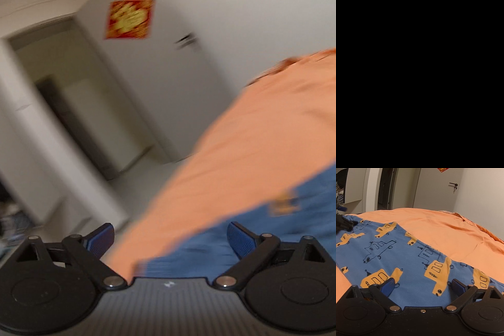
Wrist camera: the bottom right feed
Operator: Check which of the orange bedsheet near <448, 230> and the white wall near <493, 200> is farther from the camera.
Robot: Between the white wall near <493, 200> and the orange bedsheet near <448, 230>, the one that lies farther from the camera is the white wall.
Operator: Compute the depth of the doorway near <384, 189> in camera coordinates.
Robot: The estimated depth of the doorway near <384, 189> from the camera is 2914 mm.
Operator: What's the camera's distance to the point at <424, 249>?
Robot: The distance from the camera to the point at <424, 249> is 237 mm.
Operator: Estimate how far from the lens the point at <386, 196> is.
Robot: In camera coordinates, the point at <386, 196> has a depth of 2891 mm.
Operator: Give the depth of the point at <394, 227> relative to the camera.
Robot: The depth at the point at <394, 227> is 299 mm.
